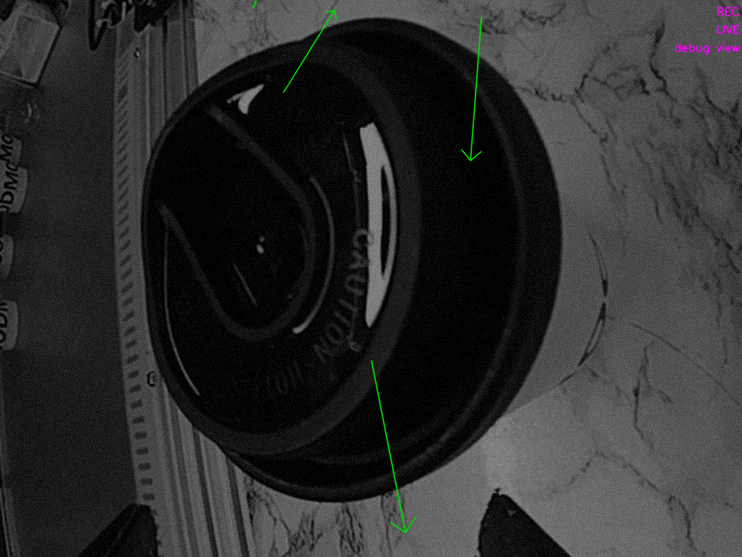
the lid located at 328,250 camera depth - 3.1 inches
